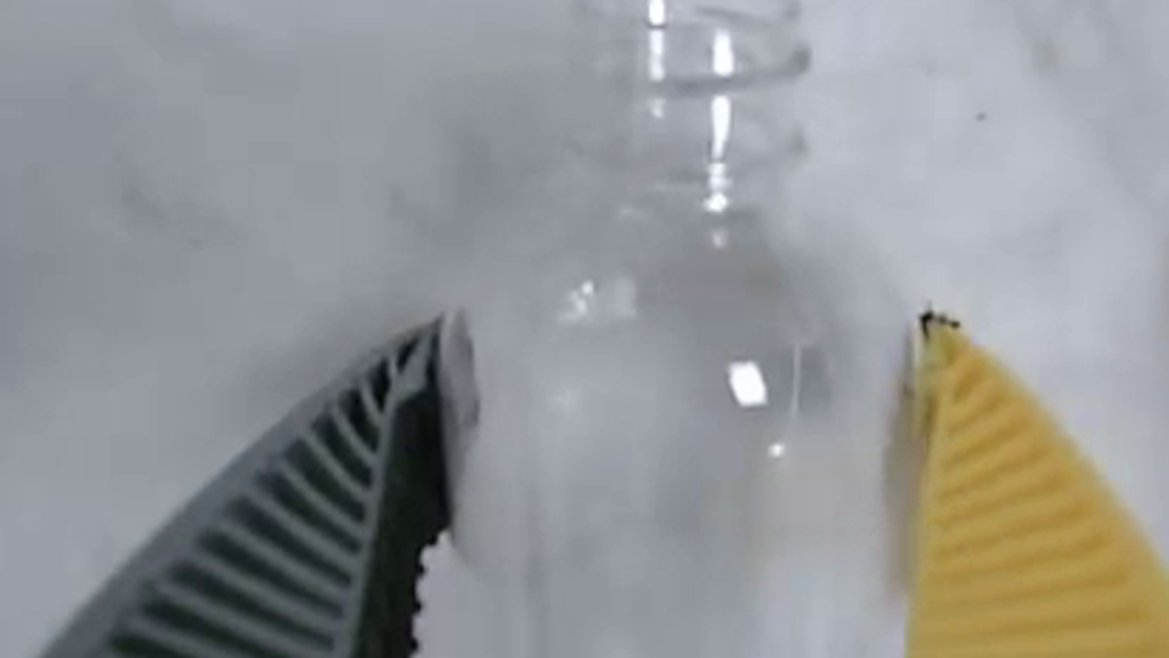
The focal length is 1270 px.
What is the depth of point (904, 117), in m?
0.128
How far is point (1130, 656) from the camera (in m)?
0.086
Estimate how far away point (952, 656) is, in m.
0.087
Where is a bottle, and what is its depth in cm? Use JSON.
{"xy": [687, 348], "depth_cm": 13.0}
